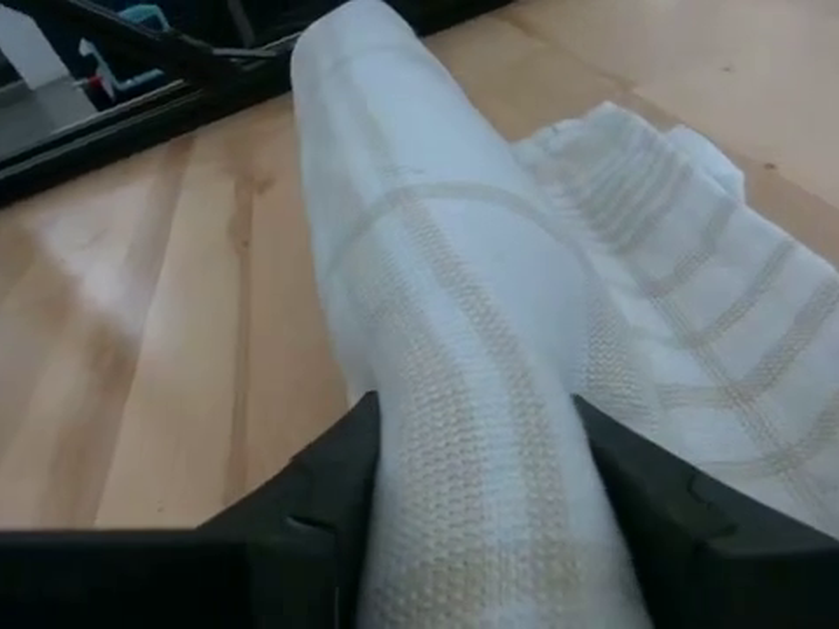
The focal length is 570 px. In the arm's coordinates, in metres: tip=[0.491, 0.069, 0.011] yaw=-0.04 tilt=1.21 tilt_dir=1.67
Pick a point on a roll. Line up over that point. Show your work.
Roll: at (441, 350)
Going straight down, the gripper lands at: (480, 413)
Offset right in the image ≈ -0.001 m
Offset up in the image ≈ -0.003 m
Image right, in the arm's axes = (cos(yaw), sin(yaw)) = (cos(-0.04), sin(-0.04)) = (0.999, -0.040)
Image up, in the arm's axes = (-sin(yaw), cos(yaw)) = (0.040, 0.999)
Move = offset right * image right + offset up * image up = -0.001 * (0.999, -0.040) + (-0.003) * (0.040, 0.999) = (-0.001, -0.003) m
Target = tip + move = (0.491, 0.069) + (-0.001, -0.003) = (0.490, 0.066) m
Length of the move = sqrt((-0.001)^2 + (-0.003)^2) = 0.003 m
Lined up before moving (within 0.02 m)? 0.003 < 0.02, so yes
